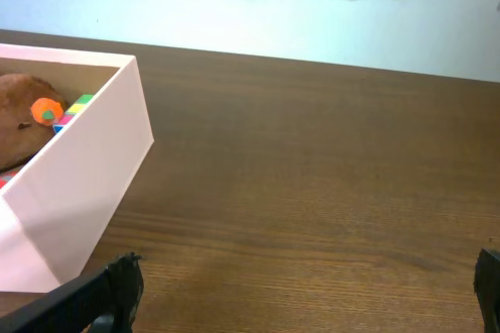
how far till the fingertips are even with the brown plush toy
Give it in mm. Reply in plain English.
Estimated 185 millimetres.

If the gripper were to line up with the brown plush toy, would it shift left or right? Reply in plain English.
My answer: left.

